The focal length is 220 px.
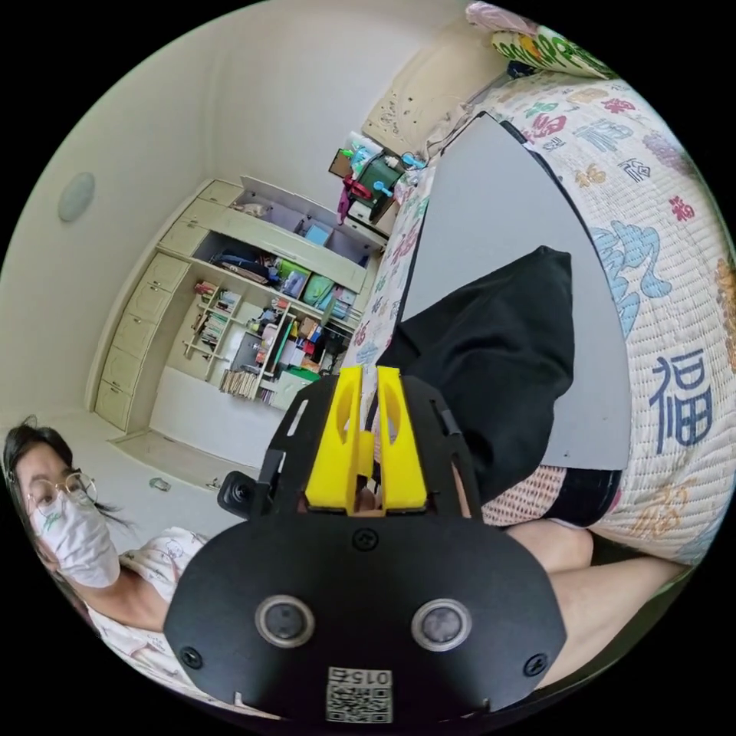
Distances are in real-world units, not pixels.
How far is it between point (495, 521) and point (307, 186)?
398.5cm

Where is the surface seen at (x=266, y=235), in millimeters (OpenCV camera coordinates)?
(-1620, -2196, 2792)

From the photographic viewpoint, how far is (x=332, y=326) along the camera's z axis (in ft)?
10.713

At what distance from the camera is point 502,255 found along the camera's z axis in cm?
37.4

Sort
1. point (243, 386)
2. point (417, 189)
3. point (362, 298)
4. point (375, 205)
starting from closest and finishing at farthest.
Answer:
1. point (417, 189)
2. point (375, 205)
3. point (243, 386)
4. point (362, 298)

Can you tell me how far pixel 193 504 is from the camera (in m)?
1.718

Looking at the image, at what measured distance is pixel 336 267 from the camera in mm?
3311

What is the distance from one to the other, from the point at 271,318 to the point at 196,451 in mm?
2712

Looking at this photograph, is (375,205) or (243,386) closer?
(375,205)

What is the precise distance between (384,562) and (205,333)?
4.040 m

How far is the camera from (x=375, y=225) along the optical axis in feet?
7.799

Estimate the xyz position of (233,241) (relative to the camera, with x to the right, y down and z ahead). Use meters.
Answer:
(-2.211, -2.167, 2.736)

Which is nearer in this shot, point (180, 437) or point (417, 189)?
point (417, 189)

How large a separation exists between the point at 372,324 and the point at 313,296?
256.4cm

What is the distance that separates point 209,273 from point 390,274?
3.240 metres

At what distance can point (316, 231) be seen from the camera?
10.778ft

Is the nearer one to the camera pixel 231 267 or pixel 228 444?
pixel 231 267

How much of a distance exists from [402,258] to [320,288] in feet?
8.485

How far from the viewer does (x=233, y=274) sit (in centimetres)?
264.3

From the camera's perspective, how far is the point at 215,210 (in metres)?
2.384

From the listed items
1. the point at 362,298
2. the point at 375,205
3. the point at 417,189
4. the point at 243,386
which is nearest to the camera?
the point at 417,189

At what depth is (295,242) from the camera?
9.849 feet

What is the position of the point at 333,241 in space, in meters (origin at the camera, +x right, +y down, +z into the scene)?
(-0.635, -2.422, 3.472)
